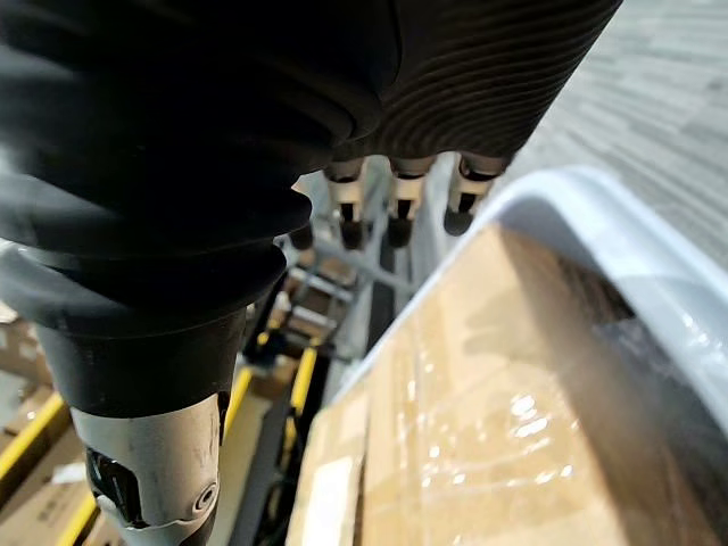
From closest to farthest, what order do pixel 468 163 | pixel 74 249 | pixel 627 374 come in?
1. pixel 74 249
2. pixel 468 163
3. pixel 627 374

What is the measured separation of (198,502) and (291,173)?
0.287 ft

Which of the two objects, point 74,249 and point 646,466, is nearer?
point 74,249

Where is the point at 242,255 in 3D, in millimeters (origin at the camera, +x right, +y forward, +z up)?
(-21, 65, 6)

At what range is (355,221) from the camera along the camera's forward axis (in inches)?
6.15

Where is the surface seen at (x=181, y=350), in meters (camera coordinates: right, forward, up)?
(-0.033, 0.066, -0.012)

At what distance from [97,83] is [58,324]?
37 millimetres

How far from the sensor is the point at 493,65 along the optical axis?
0.068 meters

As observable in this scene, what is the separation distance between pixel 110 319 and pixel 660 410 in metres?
0.190

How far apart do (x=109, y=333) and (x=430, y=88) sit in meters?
0.076

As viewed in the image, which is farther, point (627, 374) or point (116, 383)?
point (627, 374)

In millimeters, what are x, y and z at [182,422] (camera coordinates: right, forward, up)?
(-38, 75, -30)

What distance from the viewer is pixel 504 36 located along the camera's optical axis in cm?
6.2

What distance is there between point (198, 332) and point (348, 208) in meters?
0.098

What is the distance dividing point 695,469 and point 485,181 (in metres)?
0.135

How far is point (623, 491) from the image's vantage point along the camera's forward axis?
0.122 meters

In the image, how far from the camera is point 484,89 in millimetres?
74

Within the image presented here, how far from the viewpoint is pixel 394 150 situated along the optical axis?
93 millimetres

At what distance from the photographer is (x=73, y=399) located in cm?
6.7

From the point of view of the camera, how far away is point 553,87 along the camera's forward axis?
0.077m

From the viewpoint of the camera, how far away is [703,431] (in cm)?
13.2

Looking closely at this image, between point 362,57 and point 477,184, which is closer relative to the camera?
point 362,57

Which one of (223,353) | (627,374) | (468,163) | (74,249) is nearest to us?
(74,249)
